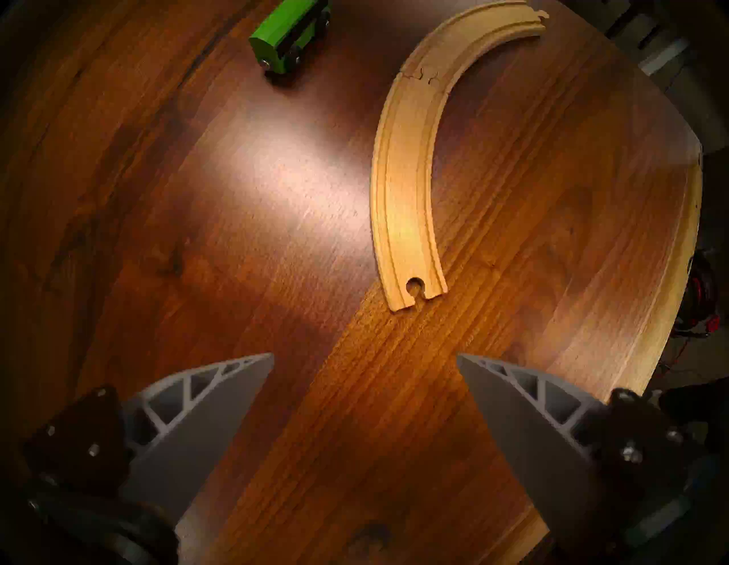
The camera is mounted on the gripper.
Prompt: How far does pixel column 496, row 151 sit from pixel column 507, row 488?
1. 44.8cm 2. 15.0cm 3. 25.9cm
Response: 3.

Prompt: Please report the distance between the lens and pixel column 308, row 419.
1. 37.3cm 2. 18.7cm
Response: 2.

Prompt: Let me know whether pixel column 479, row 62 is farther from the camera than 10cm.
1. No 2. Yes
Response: 2.

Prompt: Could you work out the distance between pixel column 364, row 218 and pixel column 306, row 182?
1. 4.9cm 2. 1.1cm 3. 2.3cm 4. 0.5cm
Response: 1.

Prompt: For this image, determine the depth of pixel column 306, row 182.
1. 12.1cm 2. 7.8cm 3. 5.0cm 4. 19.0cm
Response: 4.

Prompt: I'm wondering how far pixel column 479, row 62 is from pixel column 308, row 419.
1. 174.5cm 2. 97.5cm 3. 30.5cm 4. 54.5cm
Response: 3.

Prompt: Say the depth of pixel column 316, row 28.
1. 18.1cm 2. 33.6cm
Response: 1.

